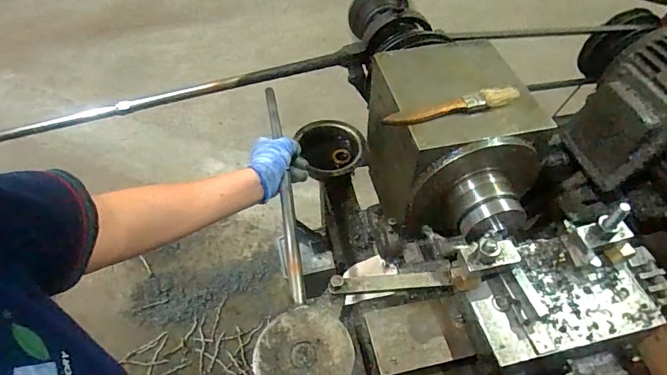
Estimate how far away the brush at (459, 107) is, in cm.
45.0
